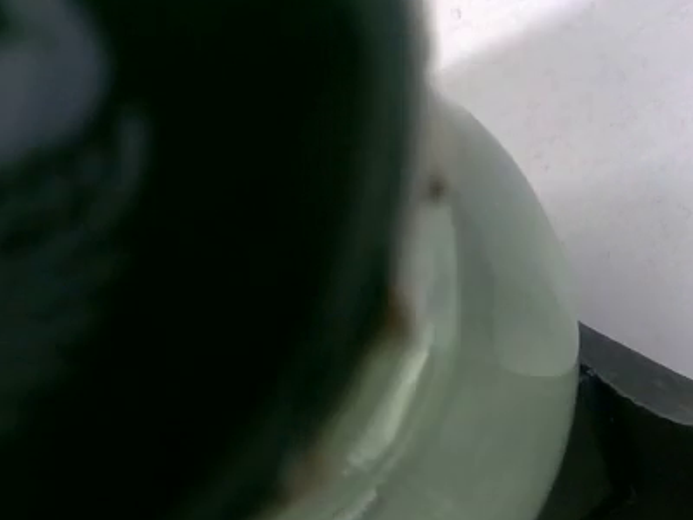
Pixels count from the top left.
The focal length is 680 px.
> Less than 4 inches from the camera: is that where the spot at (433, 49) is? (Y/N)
N
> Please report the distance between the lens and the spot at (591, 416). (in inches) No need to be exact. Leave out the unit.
3
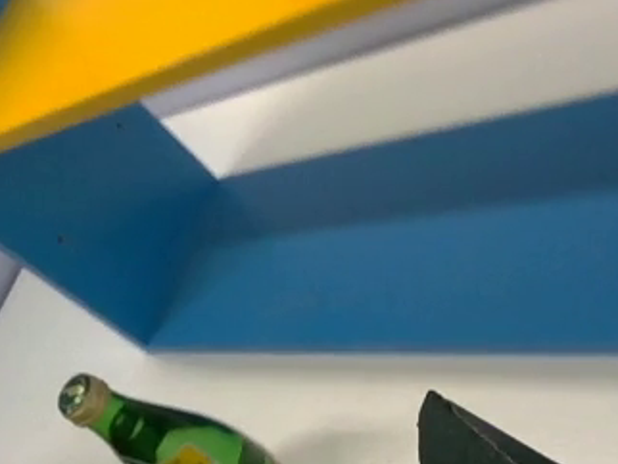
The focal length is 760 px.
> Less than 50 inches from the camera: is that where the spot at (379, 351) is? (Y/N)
Y
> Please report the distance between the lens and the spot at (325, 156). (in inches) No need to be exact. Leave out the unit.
27
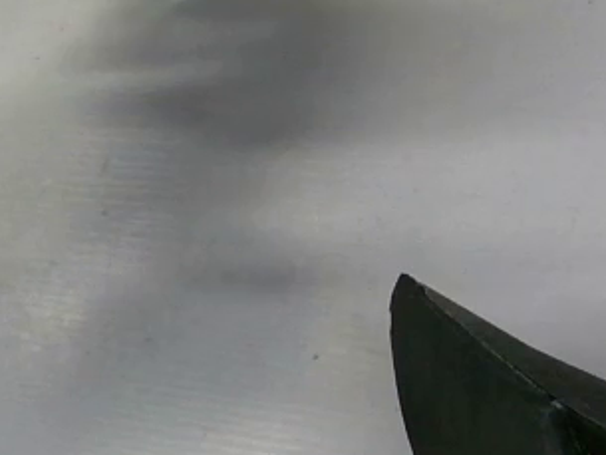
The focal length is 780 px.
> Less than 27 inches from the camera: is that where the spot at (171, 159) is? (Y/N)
Y
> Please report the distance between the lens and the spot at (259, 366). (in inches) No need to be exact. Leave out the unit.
11
